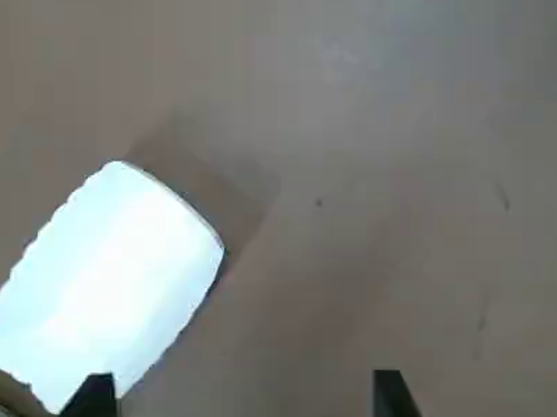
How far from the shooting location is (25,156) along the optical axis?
0.31m

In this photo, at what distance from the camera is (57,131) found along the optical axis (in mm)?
310

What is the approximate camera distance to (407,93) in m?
0.29

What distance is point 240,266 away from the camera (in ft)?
1.02

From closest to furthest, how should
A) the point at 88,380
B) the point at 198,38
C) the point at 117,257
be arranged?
the point at 88,380 → the point at 117,257 → the point at 198,38

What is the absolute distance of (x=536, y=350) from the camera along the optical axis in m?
0.30

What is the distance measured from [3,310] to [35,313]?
0.061 feet

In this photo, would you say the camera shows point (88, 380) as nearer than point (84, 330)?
Yes

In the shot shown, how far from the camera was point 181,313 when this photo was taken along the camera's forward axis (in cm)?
28.3

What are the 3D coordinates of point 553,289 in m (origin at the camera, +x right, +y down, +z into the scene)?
(0.151, 0.045, 0.295)

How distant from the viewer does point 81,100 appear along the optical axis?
0.31 m

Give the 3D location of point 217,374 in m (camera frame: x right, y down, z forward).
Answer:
(-0.035, 0.097, 0.318)

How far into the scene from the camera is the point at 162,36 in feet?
0.98

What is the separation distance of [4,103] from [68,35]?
5.5 centimetres

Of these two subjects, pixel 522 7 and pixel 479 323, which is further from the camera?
pixel 479 323

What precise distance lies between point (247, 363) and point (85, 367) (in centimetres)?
8.9

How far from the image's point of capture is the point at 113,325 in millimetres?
281

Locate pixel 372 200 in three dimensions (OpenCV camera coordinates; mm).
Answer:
(52, -4, 298)

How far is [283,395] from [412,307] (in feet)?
0.30

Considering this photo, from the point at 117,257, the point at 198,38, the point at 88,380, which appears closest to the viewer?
the point at 88,380

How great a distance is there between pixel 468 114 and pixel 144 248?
0.18 m

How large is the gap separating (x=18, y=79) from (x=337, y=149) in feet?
0.62
